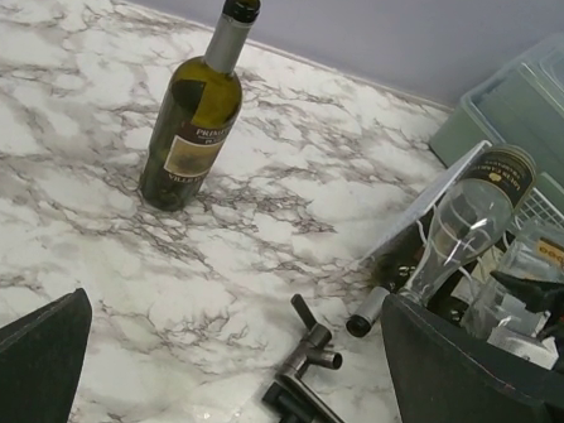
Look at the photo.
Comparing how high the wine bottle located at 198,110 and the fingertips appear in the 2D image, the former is higher.
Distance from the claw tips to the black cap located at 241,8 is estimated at 320 mm.
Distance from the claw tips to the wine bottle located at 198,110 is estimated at 357 mm.
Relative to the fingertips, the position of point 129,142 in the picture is higher.
